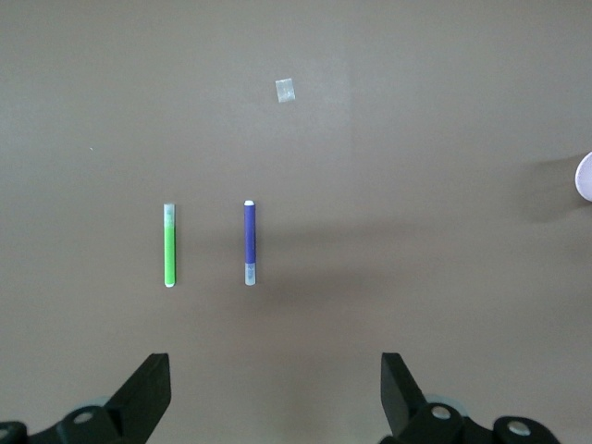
> From where this photo was taken, how far away is the small pale scrap near (285, 90)? (Unit: centimetres)
51.2 cm
> Please tell me the depth of the spot at pixel (78, 137) as seen from the camera. (Unit: centimetres)
53.3 cm
> Camera distance of the spot at pixel (118, 346)? (Unit: centimetres)
60.0 cm
> Distance of the spot at pixel (186, 288) from the lens? (Unit: centimetres)
57.6 cm
> So how much further back is the spot at pixel (277, 354) than the spot at pixel (392, 92), then? (Unit: centimetres)
8.6 cm
> In this picture, how far from the camera is the spot at pixel (31, 223)? (Unit: centimetres)
56.1 cm
> I'd like the distance from the camera to the spot at pixel (67, 360). (Unit: centimetres)
60.8 cm
